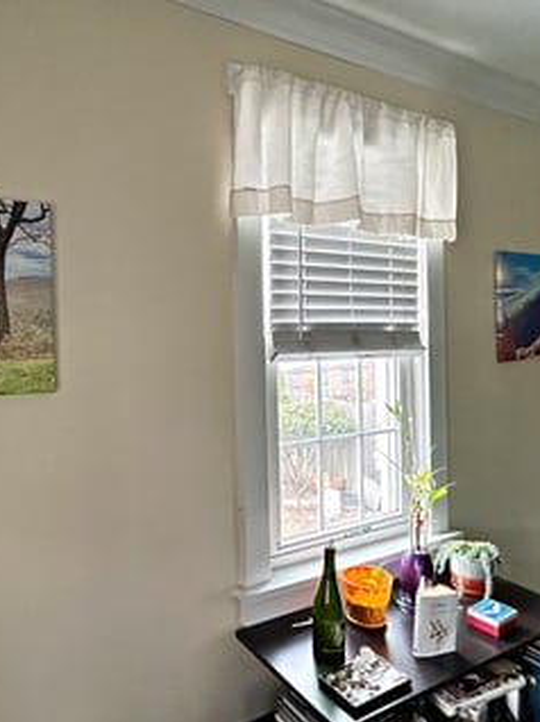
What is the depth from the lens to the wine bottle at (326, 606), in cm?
135.3
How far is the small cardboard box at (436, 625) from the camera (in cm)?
133.5
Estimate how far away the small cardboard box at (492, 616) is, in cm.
145.8
